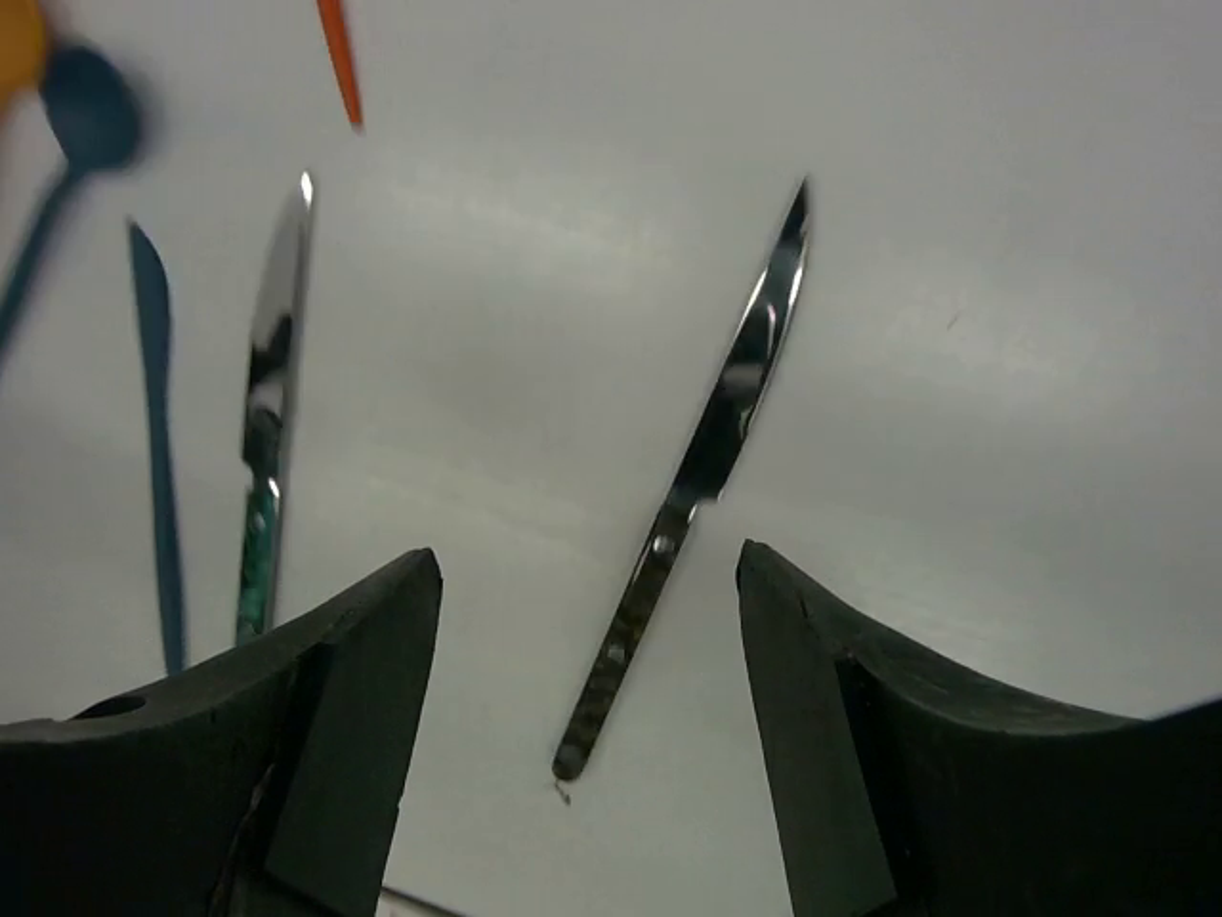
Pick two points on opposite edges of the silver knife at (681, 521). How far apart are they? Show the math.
Actual span ≈ 22.3 cm
Endpoints: (571, 780), (805, 234)
Apparent span = √((805 − 571)² + (780 − 234)²) = 594 px
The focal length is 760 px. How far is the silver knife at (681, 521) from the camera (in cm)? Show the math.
Depth = focal length × actual span / apparent span = 760 × 22.3 / 594 = 28.5 cm
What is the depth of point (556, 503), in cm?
28.2
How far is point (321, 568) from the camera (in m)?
0.301
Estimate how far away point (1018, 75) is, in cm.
23.7
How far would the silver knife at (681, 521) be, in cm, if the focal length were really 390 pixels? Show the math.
Depth = focal length × actual span / apparent span = 390 × 22.3 / 594 = 14.6 cm
